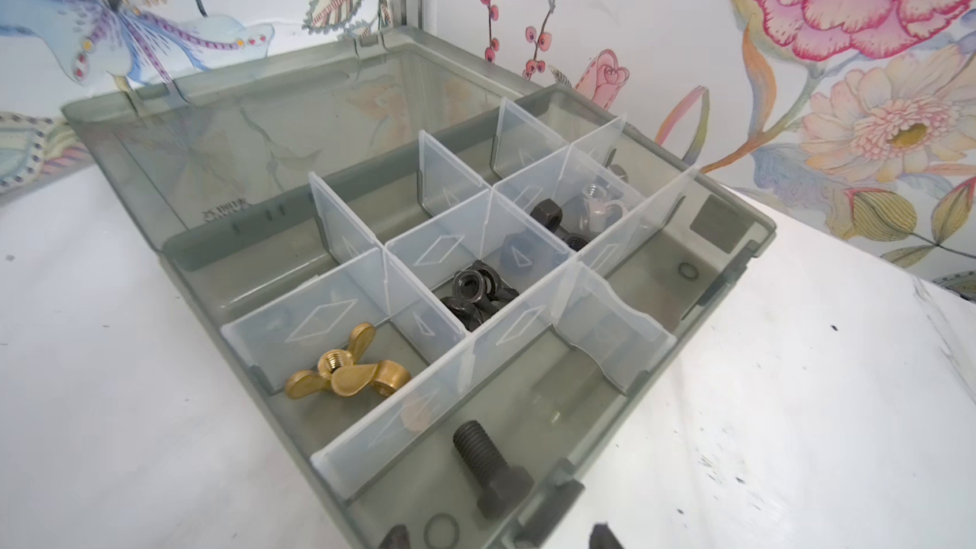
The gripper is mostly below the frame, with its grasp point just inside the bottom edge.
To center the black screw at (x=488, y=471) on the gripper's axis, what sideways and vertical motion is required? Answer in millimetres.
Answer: left 6 millimetres, down 44 millimetres
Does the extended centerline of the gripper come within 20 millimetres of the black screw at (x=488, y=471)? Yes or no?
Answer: no
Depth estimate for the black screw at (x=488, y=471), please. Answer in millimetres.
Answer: about 174 millimetres
